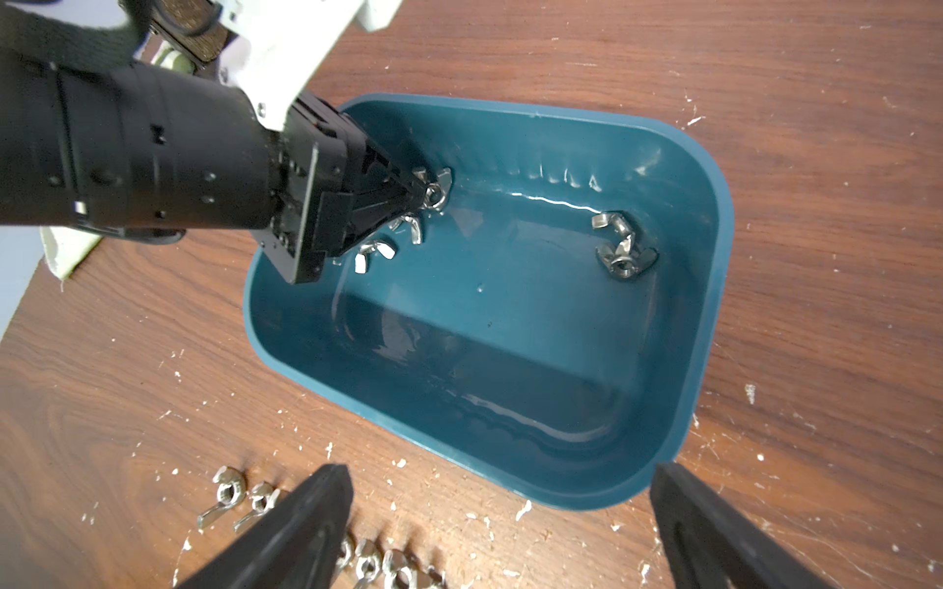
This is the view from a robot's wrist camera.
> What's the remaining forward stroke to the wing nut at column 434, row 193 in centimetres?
19.3 centimeters
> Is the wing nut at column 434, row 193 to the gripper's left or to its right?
left
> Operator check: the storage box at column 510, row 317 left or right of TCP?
right
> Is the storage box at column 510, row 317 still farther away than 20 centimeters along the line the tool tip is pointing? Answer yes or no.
no
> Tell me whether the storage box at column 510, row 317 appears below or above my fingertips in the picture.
above
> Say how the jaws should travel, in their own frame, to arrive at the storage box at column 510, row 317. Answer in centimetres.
right: 1.5 centimeters / down: 2.2 centimeters / forward: 12.8 centimeters
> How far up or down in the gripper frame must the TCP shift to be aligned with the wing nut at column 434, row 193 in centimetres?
up: 4.1 centimeters
